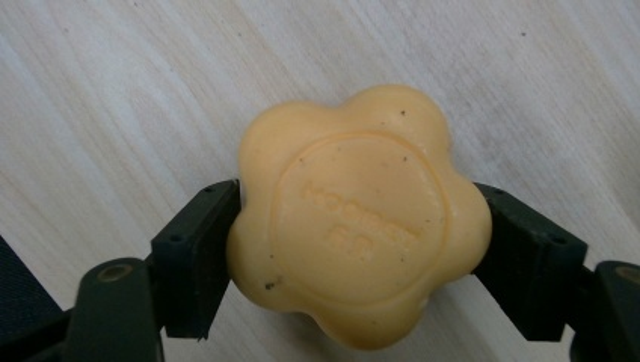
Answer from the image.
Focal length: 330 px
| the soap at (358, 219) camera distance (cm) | 6.5 |
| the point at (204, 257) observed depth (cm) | 6.8 |
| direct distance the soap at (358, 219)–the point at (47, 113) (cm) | 10.8 |
